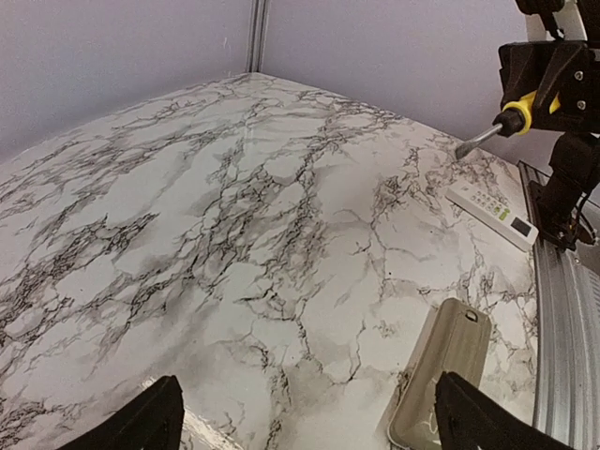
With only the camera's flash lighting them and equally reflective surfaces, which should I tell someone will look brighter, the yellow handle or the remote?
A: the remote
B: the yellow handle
B
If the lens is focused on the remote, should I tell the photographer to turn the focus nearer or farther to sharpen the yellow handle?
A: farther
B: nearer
B
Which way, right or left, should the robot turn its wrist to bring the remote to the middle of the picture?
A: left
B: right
B
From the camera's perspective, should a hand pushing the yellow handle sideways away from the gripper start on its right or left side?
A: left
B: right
A
